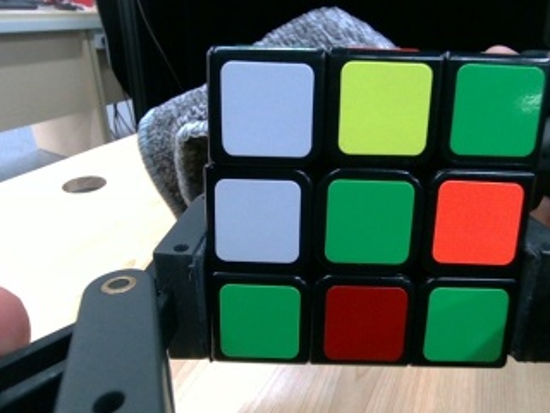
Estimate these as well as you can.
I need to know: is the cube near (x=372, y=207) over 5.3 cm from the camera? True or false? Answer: true
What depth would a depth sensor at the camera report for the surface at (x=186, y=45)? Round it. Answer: approximately 140 cm
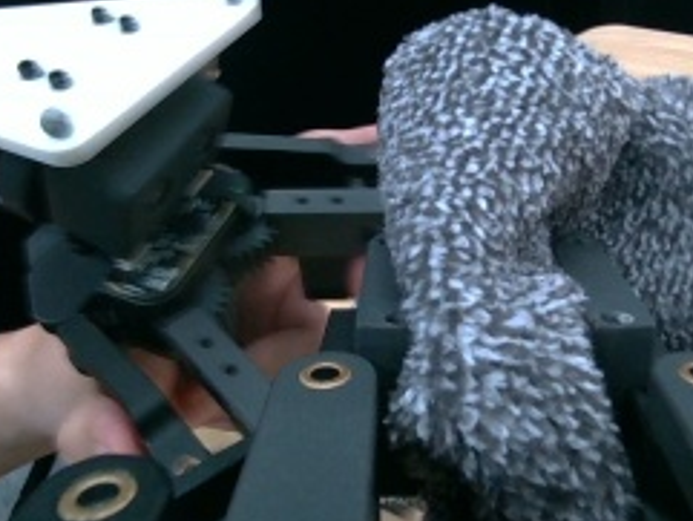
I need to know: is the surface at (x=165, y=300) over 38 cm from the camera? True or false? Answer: false
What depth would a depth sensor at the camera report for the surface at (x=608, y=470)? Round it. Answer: approximately 7 cm
